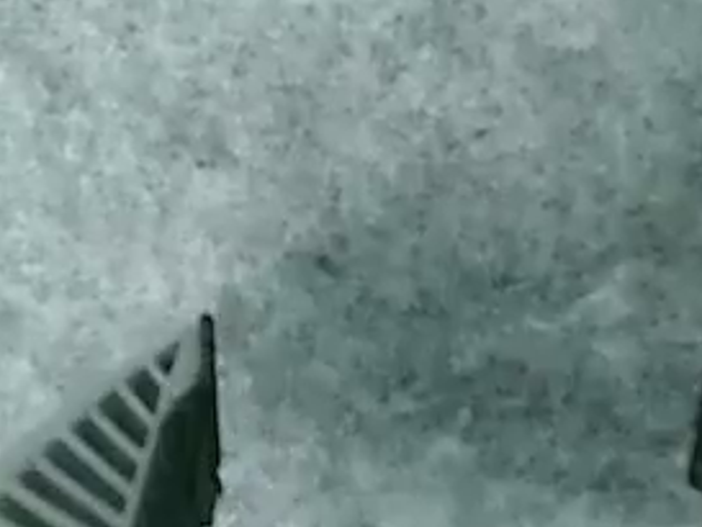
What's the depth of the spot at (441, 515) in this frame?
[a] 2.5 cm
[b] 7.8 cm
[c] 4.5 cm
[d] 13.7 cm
d
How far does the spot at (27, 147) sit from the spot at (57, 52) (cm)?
1.2 cm.
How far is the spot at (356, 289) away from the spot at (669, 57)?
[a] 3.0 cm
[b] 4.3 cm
b
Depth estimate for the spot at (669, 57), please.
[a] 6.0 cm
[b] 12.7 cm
b
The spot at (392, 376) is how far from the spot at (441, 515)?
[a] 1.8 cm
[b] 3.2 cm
a
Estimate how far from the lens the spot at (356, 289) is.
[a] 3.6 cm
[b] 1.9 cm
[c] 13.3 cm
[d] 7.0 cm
c
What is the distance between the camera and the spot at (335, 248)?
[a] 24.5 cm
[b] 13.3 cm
b
